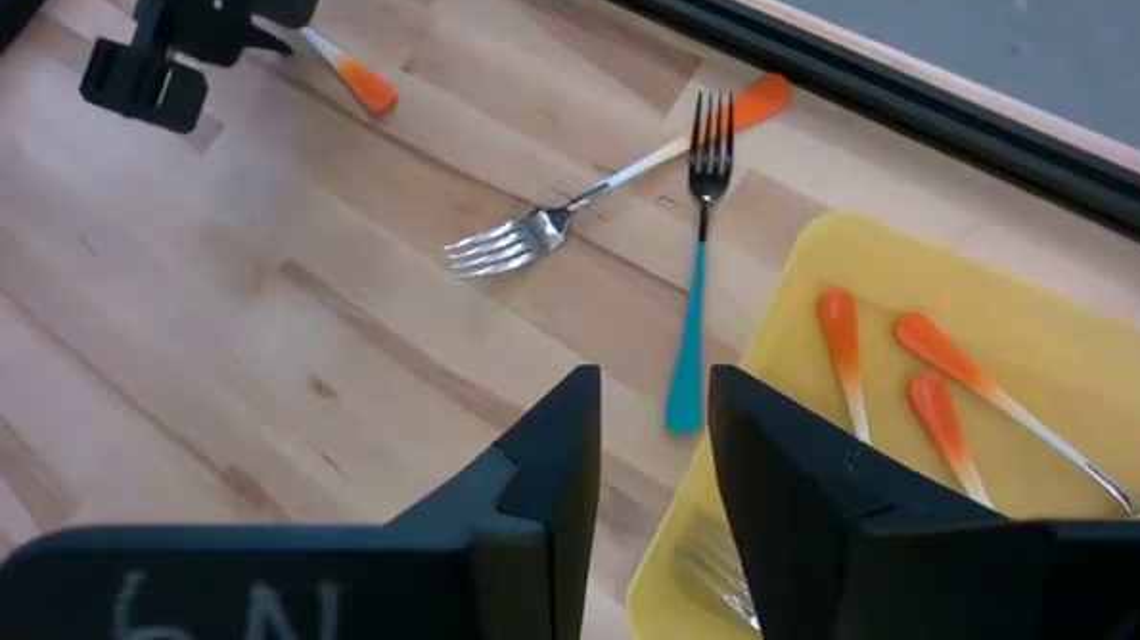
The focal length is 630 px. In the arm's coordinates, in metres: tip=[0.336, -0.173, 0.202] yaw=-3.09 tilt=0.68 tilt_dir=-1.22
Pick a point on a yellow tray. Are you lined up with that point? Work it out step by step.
Yellow tray: at (1121, 389)
Spot straight below the gripper: (731, 447)
Gap right in the picture ~ 0.172 m
Gap up in the picture ~ 0.023 m
Picture right, in the arm's axes = (cos(yaw), sin(yaw)) = (cos(-3.09), sin(-3.09)) = (-0.999, -0.052)
Picture up, in the arm's axes = (-sin(yaw), cos(yaw)) = (0.052, -0.999)
Move = gap right * picture right + gap up * picture up = 0.172 * (-0.999, -0.052) + 0.023 * (0.052, -0.999) = (-0.171, -0.032) m
Target = tip + move = (0.336, -0.173) + (-0.171, -0.032) = (0.165, -0.205) m
Length of the move = sqrt((-0.171)**2 + (-0.032)**2) = 0.174 m
Lined up (within 0.02 m)? 0.174 >= 0.02, so no
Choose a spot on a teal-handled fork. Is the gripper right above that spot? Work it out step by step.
Teal-handled fork: at (713, 110)
Spot straight below the gripper: (731, 447)
Gap right in the picture ~ 0.000 m
Gap up in the picture ~ 0.178 m
Picture right, in the arm's axes = (cos(yaw), sin(yaw)) = (cos(-3.09), sin(-3.09)) = (-0.999, -0.052)
Picture up, in the arm's axes = (-sin(yaw), cos(yaw)) = (0.052, -0.999)
Move = gap right * picture right + gap up * picture up = 0.000 * (-0.999, -0.052) + 0.178 * (0.052, -0.999) = (0.009, -0.178) m
Target = tip + move = (0.336, -0.173) + (0.009, -0.178) = (0.345, -0.351) m
Length of the move = sqrt(0.009**2 + (-0.178)**2) = 0.178 m
Lined up (within 0.02 m)? 0.178 >= 0.02, so no
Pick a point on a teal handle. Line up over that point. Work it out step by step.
Teal handle: at (683, 409)
Spot straight below the gripper: (731, 447)
Gap right in the picture ~ -0.022 m
Gap up in the picture ~ 0.018 m
Picture right, in the arm's axes = (cos(yaw), sin(yaw)) = (cos(-3.09), sin(-3.09)) = (-0.999, -0.052)
Picture up, in the arm's axes = (-sin(yaw), cos(yaw)) = (0.052, -0.999)
Move = gap right * picture right + gap up * picture up = -0.022 * (-0.999, -0.052) + 0.018 * (0.052, -0.999) = (0.023, -0.017) m
Target = tip + move = (0.336, -0.173) + (0.023, -0.017) = (0.359, -0.190) m
Length of the move = sqrt(0.023**2 + (-0.017)**2) = 0.029 m
Lined up already (within 0.02 m)? 0.029 >= 0.02, so no
